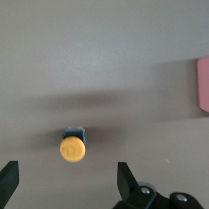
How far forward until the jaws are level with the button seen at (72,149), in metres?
Approximately 0.095 m

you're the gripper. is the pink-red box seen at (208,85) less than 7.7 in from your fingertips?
No

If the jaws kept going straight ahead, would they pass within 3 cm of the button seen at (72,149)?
Yes

